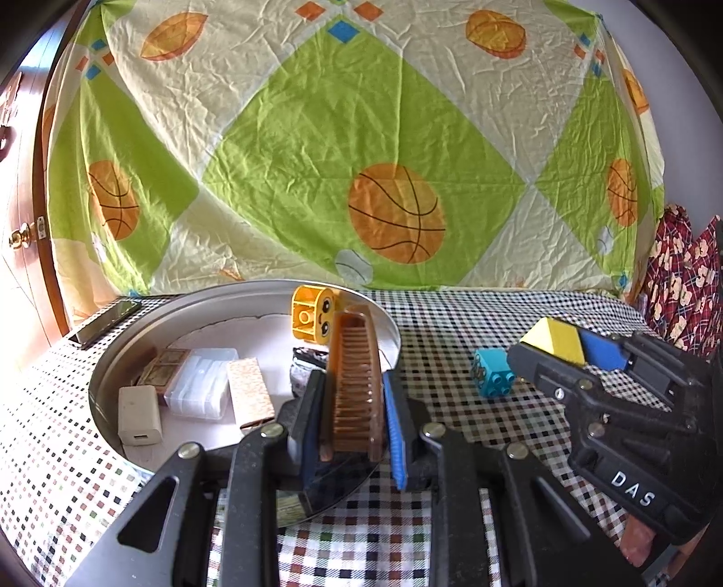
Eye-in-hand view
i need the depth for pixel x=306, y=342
31 centimeters
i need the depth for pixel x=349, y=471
14 centimeters
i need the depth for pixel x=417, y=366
28 centimeters
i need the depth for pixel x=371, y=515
13 centimeters
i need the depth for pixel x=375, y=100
31 centimeters
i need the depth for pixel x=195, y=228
40 centimeters
